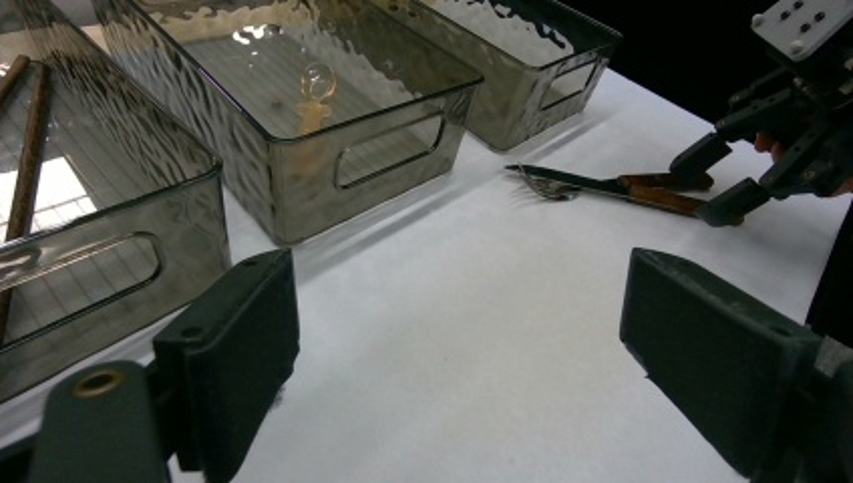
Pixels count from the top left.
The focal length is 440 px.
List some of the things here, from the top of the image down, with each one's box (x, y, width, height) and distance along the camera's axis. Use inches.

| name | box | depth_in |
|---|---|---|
| clear gray plastic bin | [95, 0, 388, 246] | 12.8 |
| clear gray plastic bin | [372, 0, 250, 151] | 18.0 |
| clear gray plastic bin | [0, 0, 231, 400] | 6.4 |
| brown wooden chopstick | [0, 62, 50, 282] | 8.7 |
| metal fork | [517, 169, 64, 32] | 13.4 |

